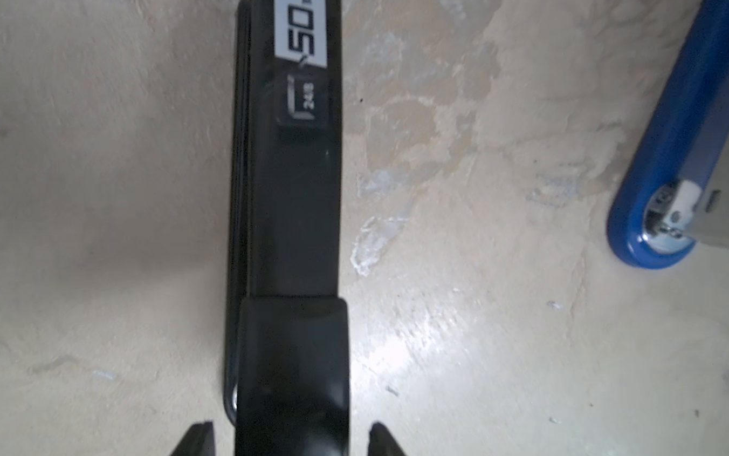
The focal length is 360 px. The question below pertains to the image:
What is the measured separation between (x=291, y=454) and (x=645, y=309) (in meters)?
0.18

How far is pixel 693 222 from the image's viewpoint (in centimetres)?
16.3

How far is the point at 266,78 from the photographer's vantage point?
3.48 inches

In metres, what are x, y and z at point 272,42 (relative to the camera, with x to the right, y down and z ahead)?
(-0.024, -0.044, 0.089)

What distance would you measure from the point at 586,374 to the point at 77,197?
225 mm

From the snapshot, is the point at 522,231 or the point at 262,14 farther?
the point at 522,231

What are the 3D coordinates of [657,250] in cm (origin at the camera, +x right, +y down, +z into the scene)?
(11.5, 0.9, 17.6)

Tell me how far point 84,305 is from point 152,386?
4.0cm

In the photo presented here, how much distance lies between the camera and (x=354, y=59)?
134mm

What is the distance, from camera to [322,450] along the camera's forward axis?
0.267 feet

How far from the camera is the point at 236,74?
0.395ft

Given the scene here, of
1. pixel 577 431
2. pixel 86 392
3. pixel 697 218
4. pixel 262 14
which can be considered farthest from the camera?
pixel 577 431

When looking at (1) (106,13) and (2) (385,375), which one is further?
(2) (385,375)

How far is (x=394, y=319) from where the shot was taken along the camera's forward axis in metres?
0.15

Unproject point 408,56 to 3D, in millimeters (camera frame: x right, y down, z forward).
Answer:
(14, -59, 140)

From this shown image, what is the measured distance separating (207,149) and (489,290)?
0.13m

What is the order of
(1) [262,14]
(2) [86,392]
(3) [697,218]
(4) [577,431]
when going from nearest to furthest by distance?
1. (1) [262,14]
2. (2) [86,392]
3. (3) [697,218]
4. (4) [577,431]

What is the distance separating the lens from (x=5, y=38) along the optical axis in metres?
0.10

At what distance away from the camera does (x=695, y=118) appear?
17.0 centimetres

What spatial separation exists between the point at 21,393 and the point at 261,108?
0.14m

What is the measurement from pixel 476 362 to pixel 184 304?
127 millimetres

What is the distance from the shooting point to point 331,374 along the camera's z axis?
8.4 centimetres

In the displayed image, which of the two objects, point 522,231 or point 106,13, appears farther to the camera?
point 522,231
